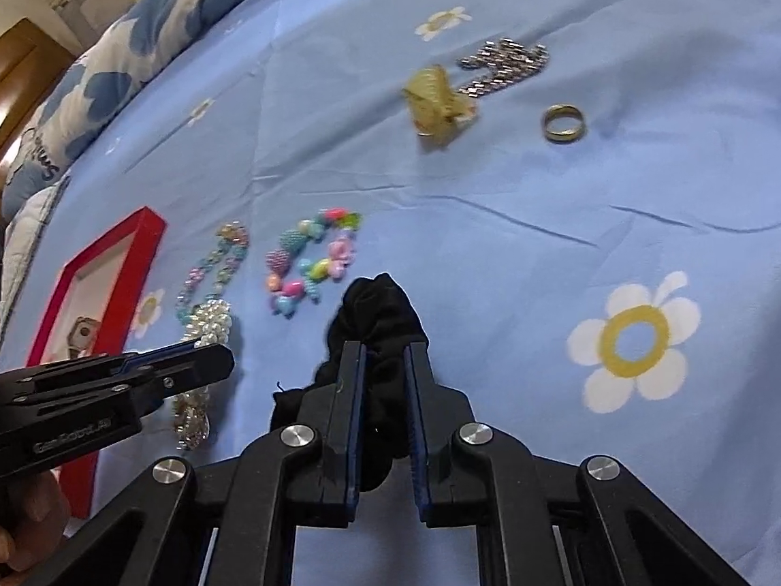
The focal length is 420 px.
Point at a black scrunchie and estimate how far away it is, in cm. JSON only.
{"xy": [376, 314], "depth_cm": 13.9}
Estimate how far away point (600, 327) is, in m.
0.13
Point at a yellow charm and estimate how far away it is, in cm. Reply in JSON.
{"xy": [440, 111], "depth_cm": 21.9}
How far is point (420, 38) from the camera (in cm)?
31.0
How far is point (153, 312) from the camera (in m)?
0.29
